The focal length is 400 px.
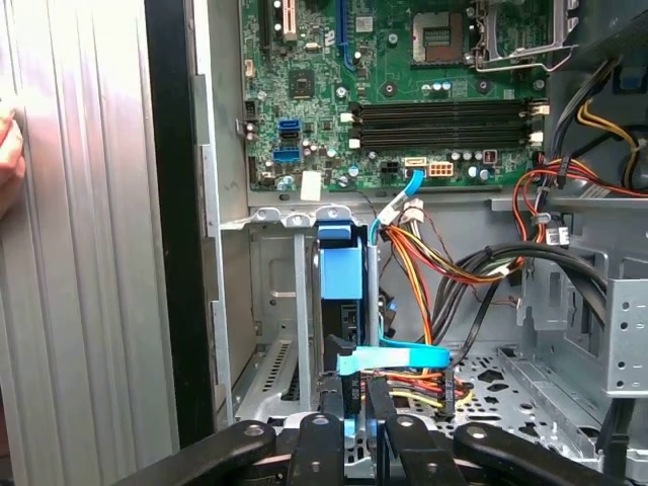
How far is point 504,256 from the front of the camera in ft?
0.964

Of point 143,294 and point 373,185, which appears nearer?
point 373,185

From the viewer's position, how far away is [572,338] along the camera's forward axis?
0.976 ft

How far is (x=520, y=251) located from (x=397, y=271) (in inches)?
4.33

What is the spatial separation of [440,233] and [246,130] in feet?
0.625

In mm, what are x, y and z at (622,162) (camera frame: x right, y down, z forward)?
(252, -72, 334)

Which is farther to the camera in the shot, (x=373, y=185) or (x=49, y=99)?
(x=49, y=99)

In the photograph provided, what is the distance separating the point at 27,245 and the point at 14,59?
17.2 centimetres

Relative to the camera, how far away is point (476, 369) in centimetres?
33.6

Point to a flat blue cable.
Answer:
(391, 356)

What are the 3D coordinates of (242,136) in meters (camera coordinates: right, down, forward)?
(-0.068, -0.094, 0.336)

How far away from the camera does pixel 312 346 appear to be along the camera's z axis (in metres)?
0.221

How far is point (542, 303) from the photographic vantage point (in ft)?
0.985

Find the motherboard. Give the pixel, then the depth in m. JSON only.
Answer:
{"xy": [405, 90], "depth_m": 0.328}

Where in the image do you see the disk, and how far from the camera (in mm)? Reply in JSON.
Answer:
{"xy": [341, 290], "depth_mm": 208}

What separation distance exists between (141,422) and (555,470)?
41.3 cm

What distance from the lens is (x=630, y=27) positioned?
0.814 ft

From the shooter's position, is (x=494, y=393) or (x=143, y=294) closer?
(x=494, y=393)

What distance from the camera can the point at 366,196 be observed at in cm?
34.8

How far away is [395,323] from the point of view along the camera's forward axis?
370 mm
